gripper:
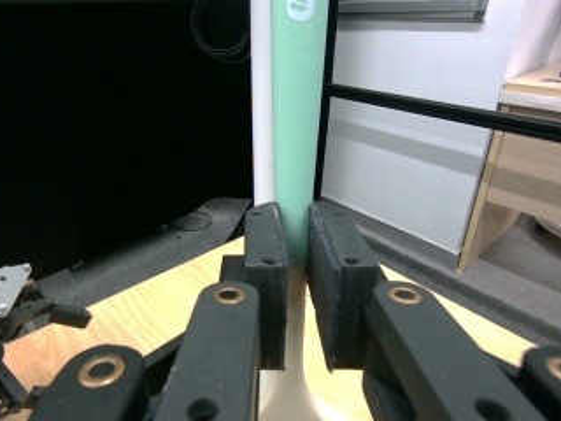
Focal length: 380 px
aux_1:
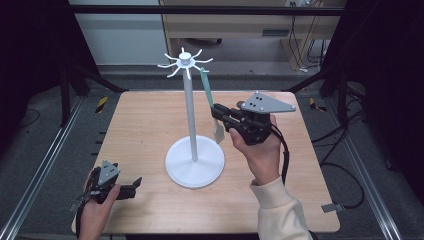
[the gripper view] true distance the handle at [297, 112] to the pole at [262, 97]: 0.06 meters.
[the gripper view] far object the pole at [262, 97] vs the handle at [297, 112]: The pole.
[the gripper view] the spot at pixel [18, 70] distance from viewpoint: 1.08 meters.
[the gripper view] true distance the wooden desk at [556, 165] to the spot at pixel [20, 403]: 1.44 meters.
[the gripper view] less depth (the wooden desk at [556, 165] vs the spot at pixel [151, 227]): The wooden desk at [556, 165].
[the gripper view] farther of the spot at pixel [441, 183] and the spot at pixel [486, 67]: The spot at pixel [441, 183].
